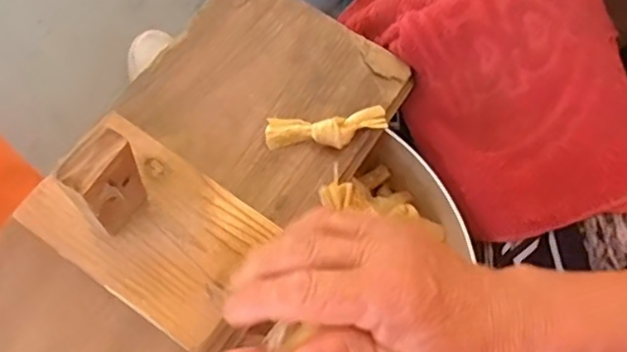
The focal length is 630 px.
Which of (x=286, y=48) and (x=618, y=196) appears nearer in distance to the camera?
(x=618, y=196)

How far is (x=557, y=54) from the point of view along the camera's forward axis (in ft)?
1.33

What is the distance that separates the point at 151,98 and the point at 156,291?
0.14 m

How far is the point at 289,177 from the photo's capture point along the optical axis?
1.376 feet

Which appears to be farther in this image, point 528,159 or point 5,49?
point 5,49

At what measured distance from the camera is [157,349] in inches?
14.95

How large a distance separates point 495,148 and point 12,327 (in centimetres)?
32.5

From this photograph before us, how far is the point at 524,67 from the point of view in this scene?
0.41m

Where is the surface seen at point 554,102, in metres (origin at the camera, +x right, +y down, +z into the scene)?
(0.156, -0.048, 0.404)

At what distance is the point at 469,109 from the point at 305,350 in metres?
0.23

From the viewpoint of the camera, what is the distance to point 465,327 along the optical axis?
0.28 metres

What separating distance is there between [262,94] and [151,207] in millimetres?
115

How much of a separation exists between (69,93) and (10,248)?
1.441ft

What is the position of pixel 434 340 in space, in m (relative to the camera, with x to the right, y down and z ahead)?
(0.052, 0.071, 0.271)

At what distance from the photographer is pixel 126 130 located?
16.06 inches

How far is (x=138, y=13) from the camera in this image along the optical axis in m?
0.83

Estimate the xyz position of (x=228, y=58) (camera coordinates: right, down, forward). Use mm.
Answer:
(-61, -84, 452)

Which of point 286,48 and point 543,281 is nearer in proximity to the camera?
point 543,281

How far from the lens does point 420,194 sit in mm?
477

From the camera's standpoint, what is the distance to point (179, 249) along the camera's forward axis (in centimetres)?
37.8

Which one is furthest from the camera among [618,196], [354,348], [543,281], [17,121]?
[17,121]

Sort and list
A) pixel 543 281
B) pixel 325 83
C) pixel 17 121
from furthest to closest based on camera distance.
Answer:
1. pixel 17 121
2. pixel 325 83
3. pixel 543 281

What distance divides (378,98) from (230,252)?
15.3cm
